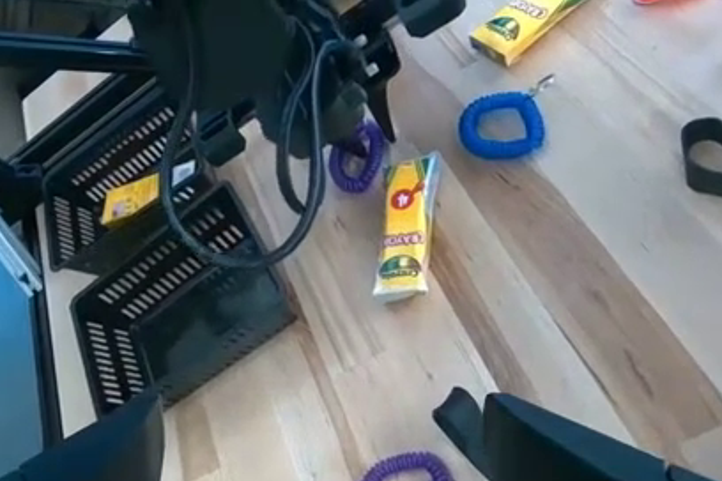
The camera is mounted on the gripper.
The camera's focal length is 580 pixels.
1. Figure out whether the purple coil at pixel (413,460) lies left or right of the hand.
right
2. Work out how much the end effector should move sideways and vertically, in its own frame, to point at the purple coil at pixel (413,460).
right 6.4cm, then down 13.2cm
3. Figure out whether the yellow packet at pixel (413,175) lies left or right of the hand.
right
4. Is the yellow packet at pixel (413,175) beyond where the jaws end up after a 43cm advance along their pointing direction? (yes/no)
no
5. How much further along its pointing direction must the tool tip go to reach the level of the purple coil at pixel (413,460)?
17.7cm
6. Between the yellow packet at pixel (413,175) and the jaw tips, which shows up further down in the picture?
the jaw tips
